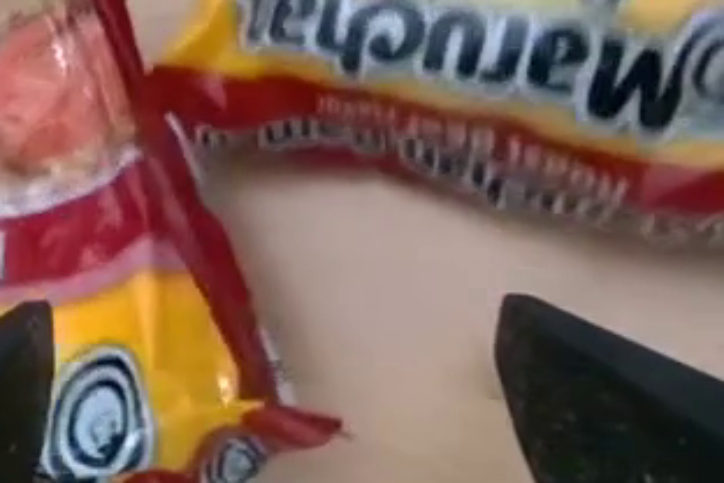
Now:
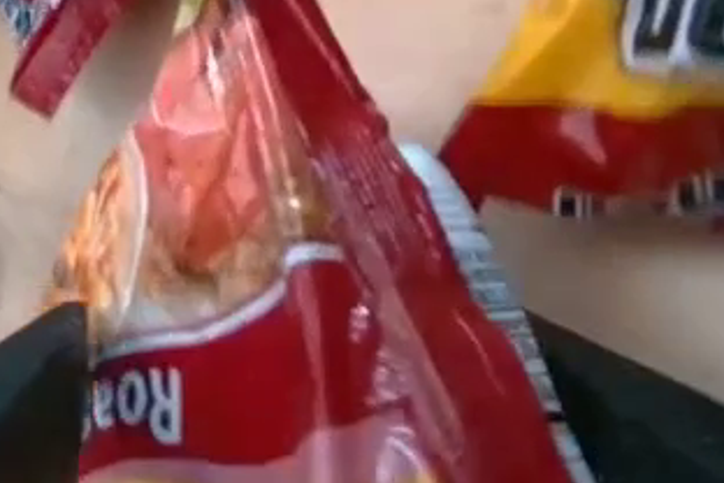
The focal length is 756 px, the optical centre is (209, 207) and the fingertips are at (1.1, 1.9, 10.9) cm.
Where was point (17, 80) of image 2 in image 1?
out of view
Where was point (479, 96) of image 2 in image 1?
[158, 64]
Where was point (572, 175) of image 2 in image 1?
[206, 117]
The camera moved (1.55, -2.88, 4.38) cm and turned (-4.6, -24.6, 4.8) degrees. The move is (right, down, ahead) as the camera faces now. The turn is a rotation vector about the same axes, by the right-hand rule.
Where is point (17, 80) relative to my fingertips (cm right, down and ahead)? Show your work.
Same point in image 1: out of view, so can't triangulate
Estimated depth ~ 18.0 cm
Right of the camera = (x - centre x) * depth / focal length = (17 - 209) * 18.0 / 756 = -4.6 cm
Down from the camera = (y - centre y) * depth / focal length = (80 - 207) * 18.0 / 756 = -3.0 cm
Offset = (right, down, depth) - fingertips = (-4.6, -3.0, 18.0) - (1.1, 1.9, 10.9) = (-5.7, -4.9, 7.1) cm
Is that point where the fingertips would close? no
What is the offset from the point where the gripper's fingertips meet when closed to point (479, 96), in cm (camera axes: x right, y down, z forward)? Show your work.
Same point in image 1: (158, 64)
Lens distortion: small
Without the rotation = (158, 64) rotated by (4.6, 24.6, -4.8) degrees = (481, -21)
Shift in y = -21 - 96 = -117 px
Pixels from centre = -21 - 207 = -228 px
Depth = (focal length * move down - pixels from centre * move ahead) / shift = (756 * (-2.88) - (-228) * 4.38) / (-117) = (-2177.28 - (-998.64)) / (-117) = -1178.64 / (-117) = 10.1 cm
Right of the camera = (x - centre x) * depth / focal length = (479 - 209) * 10.1 / 756 = 3.6 cm
Down from the camera = (y - centre y) * depth / focal length = (96 - 207) * 10.1 / 756 = -1.5 cm
Offset = (right, down, depth) - fingertips = (3.6, -1.5, 10.1) - (1.1, 1.9, 10.9) = (2.5, -3.4, -0.8) cm
Is that point where the fingertips would close? no
